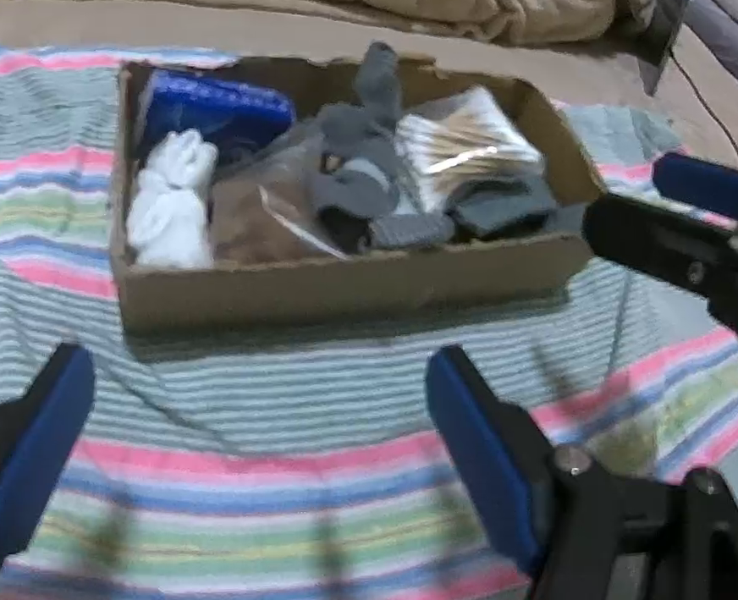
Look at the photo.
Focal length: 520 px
lens-to-point (143, 163) distance: 0.226 m
point (113, 344) z distance from camera: 0.211 m
depth to the blue packet near (218, 105): 0.227 m
point (628, 155) depth value: 0.452 m
